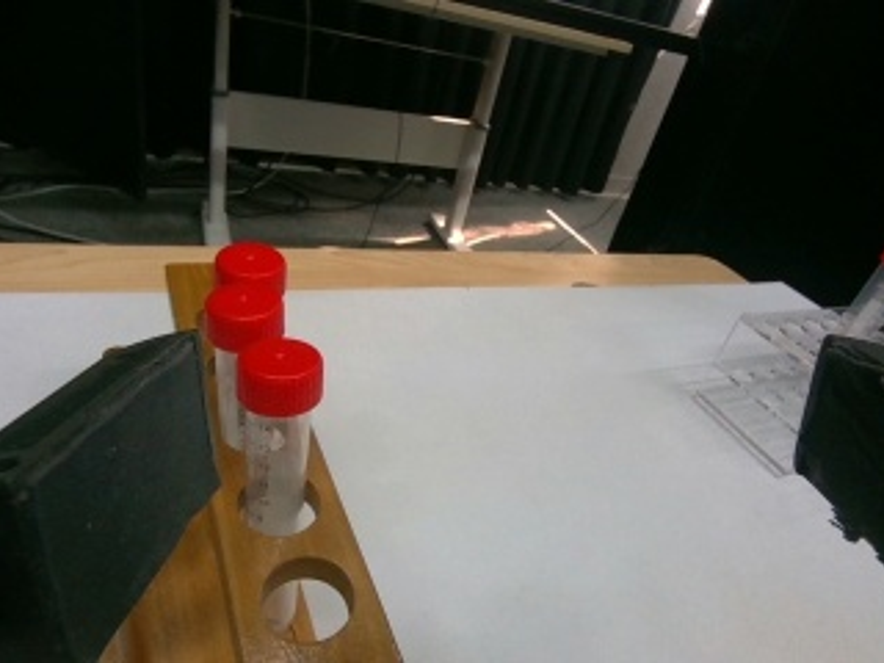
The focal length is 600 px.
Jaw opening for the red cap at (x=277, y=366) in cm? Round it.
2
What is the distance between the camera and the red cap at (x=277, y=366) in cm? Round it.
14
